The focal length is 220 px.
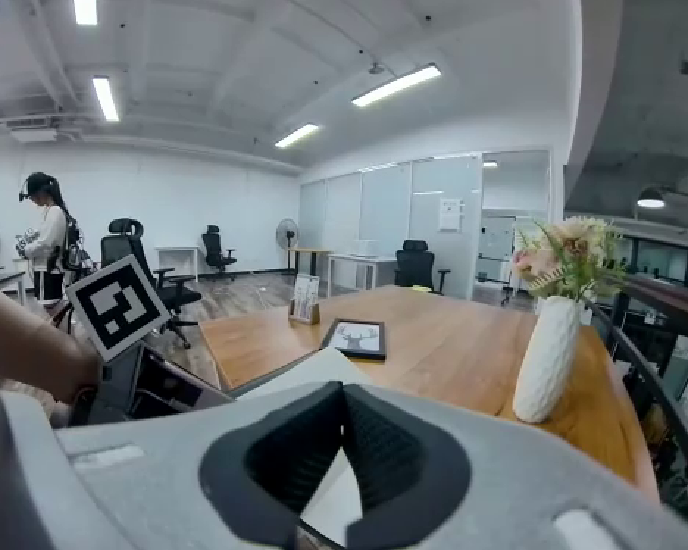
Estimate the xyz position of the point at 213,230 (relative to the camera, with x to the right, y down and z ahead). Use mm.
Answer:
(-2919, -1010, 4513)

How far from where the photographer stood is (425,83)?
256.3cm

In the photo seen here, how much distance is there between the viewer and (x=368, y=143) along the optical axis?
13.559ft

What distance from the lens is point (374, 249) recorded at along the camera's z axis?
3465 millimetres

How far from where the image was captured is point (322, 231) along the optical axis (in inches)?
203.50

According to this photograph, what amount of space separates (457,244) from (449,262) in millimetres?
299

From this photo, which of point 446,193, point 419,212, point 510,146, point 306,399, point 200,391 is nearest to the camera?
point 306,399

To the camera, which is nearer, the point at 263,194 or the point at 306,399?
the point at 306,399

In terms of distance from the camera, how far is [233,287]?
13.466 feet

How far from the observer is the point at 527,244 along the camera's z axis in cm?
30.4

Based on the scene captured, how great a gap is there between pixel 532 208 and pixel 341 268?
3.68 metres

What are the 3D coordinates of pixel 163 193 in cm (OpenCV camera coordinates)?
(-386.5, -175.9, 383.5)

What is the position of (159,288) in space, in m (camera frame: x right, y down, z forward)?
(-1.820, 0.139, 1.816)

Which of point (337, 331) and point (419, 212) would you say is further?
point (419, 212)

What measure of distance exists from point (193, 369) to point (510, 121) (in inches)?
184.08

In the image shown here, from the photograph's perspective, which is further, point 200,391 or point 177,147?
point 177,147

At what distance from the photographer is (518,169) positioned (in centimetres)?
280.3

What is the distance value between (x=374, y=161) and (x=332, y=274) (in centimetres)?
250.7

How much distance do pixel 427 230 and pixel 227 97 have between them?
4.45 m

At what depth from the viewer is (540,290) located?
26.0 cm

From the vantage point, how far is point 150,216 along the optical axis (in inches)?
146.06

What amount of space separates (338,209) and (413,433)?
4959 mm

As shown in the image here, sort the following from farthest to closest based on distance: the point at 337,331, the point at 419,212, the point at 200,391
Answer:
1. the point at 419,212
2. the point at 337,331
3. the point at 200,391
